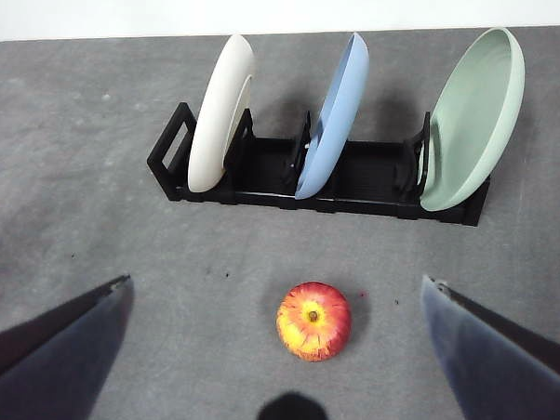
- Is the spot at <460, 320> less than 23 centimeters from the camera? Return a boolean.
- True
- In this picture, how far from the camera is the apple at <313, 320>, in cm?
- 38.4 centimeters.
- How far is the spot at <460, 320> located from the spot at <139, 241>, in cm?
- 49.7 centimeters.
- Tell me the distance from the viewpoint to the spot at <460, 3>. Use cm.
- 68.7 centimeters.
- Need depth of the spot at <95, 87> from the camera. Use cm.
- 78.7 centimeters.
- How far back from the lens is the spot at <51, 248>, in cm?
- 56.7 centimeters.
